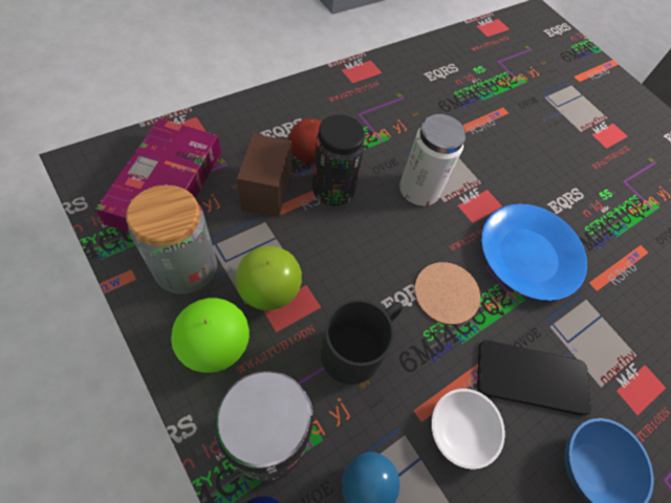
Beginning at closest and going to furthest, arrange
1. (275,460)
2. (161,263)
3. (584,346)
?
(275,460) < (161,263) < (584,346)

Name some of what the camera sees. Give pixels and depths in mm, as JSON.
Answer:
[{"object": "coaster", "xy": [447, 293], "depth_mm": 629}, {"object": "plate", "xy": [534, 252], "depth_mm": 677}, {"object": "jar", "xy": [264, 425], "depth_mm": 387}]

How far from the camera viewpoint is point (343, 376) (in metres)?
0.537

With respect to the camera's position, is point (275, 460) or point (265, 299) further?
point (265, 299)

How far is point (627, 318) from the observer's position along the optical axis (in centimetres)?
64.0

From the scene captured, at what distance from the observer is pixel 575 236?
67.8 centimetres

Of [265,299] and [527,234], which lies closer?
[265,299]

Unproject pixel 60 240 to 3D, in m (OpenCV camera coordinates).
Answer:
(-0.812, -0.032, 1.424)

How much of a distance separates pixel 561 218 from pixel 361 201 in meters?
0.331

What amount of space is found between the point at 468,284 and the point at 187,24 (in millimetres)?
1835

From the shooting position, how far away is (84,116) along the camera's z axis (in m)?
1.663

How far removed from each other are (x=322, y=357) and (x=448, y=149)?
1.026ft

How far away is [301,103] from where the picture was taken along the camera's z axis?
2.588 feet

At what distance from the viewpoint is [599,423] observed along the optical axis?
20.83 inches

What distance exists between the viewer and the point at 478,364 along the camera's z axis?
58.3cm

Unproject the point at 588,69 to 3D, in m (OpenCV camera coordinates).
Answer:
(0.533, -0.382, 0.921)

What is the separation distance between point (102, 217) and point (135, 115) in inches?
48.13

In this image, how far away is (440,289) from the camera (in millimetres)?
632
